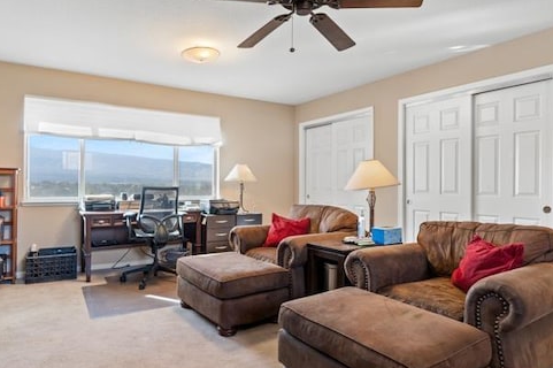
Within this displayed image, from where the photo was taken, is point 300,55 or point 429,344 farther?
point 300,55

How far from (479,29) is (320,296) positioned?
2674mm

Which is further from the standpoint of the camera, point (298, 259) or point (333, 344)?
point (298, 259)

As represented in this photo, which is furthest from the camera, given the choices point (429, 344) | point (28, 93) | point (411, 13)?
point (28, 93)

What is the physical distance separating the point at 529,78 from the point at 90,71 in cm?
460

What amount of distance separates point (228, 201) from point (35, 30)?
2758 mm

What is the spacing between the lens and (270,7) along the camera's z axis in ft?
9.20

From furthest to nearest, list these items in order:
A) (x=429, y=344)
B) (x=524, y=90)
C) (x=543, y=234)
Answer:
(x=524, y=90) → (x=543, y=234) → (x=429, y=344)

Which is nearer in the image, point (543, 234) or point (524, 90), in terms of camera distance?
point (543, 234)

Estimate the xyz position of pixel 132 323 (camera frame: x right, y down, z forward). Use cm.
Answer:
(-111, 108, 286)

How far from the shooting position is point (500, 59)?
354cm

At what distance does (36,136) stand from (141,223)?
5.50 ft

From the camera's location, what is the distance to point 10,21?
3003 millimetres

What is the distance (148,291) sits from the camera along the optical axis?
3740 mm

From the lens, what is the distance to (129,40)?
3.43m

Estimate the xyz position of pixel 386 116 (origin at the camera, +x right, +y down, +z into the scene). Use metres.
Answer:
(1.36, -0.83, 4.66)

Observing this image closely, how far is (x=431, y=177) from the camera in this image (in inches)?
165

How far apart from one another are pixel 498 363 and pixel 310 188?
14.2 ft

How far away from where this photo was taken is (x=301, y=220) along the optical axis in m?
3.71

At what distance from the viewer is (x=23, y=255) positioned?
13.6 ft

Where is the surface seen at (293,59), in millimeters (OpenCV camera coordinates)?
(182, -1339, 4008)

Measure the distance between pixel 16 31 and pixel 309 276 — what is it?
10.8ft

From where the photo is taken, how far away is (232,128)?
18.6ft
